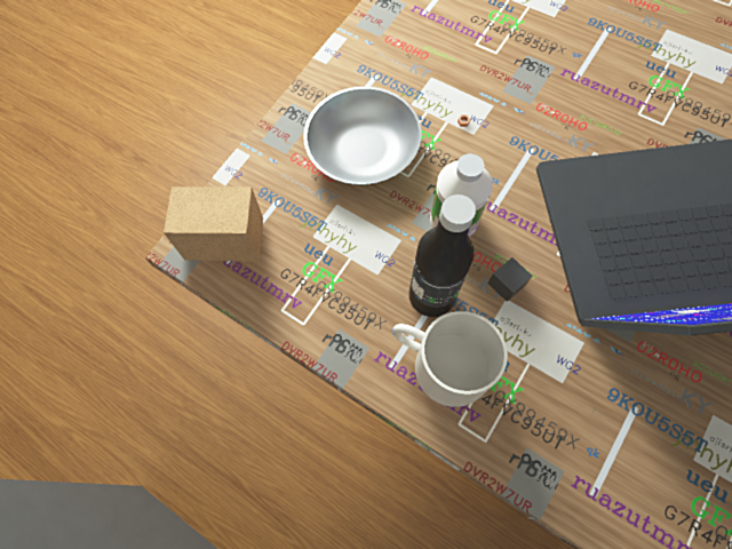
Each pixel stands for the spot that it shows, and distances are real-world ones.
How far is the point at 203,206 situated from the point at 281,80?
3.510 ft

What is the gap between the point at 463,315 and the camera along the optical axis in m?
0.62

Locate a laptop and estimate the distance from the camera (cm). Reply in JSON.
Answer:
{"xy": [684, 235], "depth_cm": 73.9}

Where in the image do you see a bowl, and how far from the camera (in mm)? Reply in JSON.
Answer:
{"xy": [363, 135], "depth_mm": 812}

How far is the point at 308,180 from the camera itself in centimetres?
78.9

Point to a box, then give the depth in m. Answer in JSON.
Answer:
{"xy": [214, 223], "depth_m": 0.667}

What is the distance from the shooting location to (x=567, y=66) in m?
0.86

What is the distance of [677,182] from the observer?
768 millimetres

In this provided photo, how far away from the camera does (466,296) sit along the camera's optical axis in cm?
72.1

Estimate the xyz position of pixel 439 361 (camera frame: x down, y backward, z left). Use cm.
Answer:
(10.7, -68.5, -8.9)

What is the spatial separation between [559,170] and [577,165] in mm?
25

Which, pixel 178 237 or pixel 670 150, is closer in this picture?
pixel 178 237

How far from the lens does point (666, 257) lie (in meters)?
0.73

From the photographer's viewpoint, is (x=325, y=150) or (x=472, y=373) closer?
(x=472, y=373)

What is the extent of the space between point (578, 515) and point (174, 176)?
1.29 m

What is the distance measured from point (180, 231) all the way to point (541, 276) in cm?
46.4

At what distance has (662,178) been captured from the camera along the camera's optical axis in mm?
770

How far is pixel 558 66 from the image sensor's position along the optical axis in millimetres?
859

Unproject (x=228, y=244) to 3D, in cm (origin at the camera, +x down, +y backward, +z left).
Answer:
(-3.9, -69.1, 17.7)

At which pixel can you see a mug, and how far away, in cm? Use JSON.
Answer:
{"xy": [456, 357], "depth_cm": 68.8}
